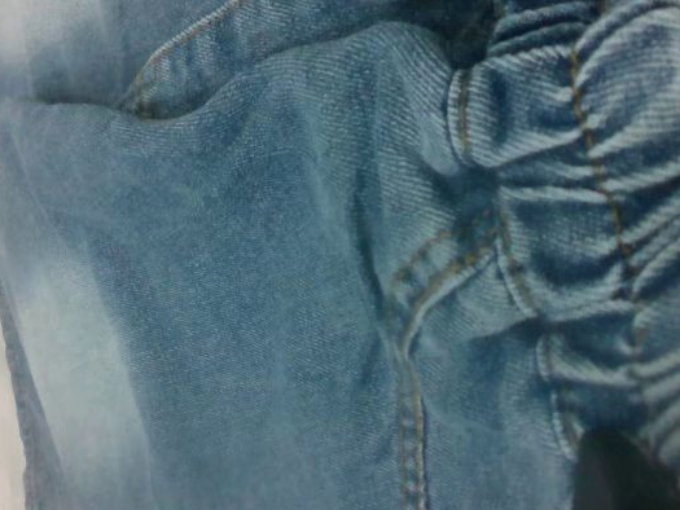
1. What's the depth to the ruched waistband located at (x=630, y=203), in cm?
Estimated at 11.0 cm.
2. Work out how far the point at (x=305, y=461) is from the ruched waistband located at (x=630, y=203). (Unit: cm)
Roughly 13.7 cm in a straight line.
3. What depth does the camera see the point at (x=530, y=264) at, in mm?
The camera is 120 mm from the point at (x=530, y=264).
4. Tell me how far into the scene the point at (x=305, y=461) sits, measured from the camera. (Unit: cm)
The depth is 22.0 cm.
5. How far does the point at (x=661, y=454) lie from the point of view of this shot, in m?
Maybe 0.108 m.
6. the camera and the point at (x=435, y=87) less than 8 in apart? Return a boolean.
True
